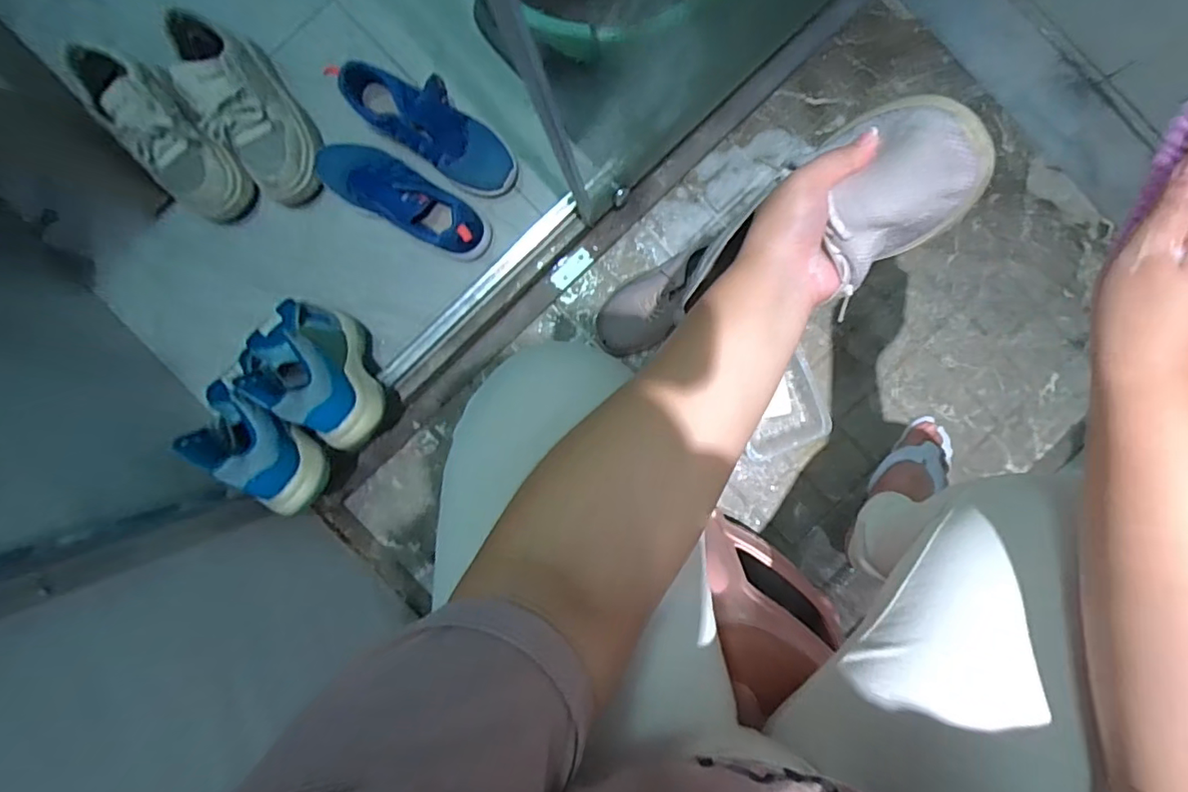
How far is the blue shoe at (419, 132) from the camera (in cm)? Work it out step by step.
Edge pixels: (344, 63), (516, 180)
Real size parallel to the image plane ~ 30.4 cm
Size in the image = sqrt((516 - 344)**2 + (180 - 63)**2) = 208 px
Focal length ~ 560 px
Depth = focal length * real size / size in the image = 560 * 30.4 / 208 = 81.8 cm
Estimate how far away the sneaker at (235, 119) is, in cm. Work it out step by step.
Edge pixels: (173, 9), (310, 201)
Real size parallel to the image plane ~ 34.2 cm
Size in the image = sqrt((310 - 173)**2 + (201 - 9)**2) = 236 px
Depth = focal length * real size / size in the image = 560 * 34.2 / 236 = 81.2 cm
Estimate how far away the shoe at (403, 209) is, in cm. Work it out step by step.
Edge pixels: (318, 152), (489, 242)
Real size parallel to the image plane ~ 28.7 cm
Size in the image = sqrt((489 - 318)**2 + (242 - 152)**2) = 193 px
Depth = focal length * real size / size in the image = 560 * 28.7 / 193 = 83.3 cm
